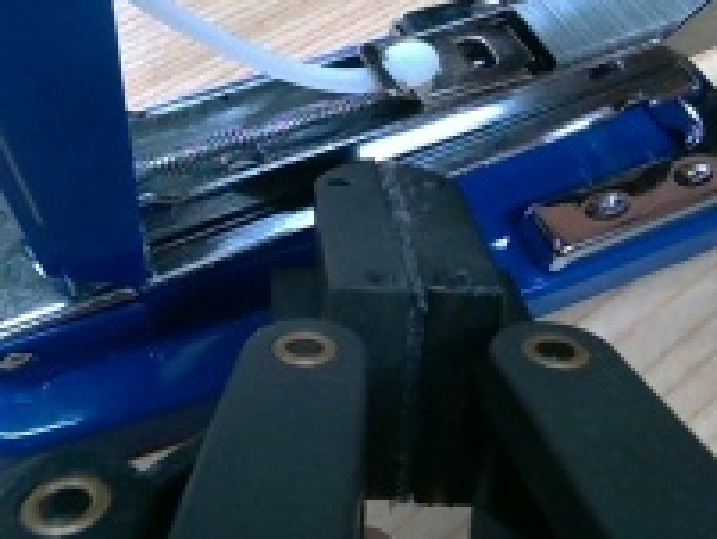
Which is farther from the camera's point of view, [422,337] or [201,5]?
[201,5]

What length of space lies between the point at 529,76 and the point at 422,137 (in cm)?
2.2

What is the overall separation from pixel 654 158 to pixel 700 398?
0.038m

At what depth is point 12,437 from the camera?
9.3cm

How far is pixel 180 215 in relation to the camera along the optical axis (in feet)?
0.306

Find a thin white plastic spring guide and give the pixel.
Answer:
(262, 58)

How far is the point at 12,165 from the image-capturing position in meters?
0.072

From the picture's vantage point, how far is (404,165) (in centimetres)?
9.6

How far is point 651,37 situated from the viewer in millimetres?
117

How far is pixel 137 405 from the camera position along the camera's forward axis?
0.313ft

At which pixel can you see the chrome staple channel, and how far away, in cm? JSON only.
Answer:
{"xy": [547, 30], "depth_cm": 11.3}

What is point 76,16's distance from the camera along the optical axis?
5.9 cm

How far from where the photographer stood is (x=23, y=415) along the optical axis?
9.5 centimetres

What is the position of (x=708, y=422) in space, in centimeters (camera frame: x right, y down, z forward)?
(5.3, 2.3, 12.3)

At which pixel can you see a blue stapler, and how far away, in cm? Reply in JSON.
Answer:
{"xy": [226, 315], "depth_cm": 10.0}

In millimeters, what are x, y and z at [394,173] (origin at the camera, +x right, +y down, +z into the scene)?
(4, -12, 94)

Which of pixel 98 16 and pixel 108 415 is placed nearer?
pixel 98 16

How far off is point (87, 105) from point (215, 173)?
1.07 inches

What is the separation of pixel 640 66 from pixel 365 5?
0.064 metres
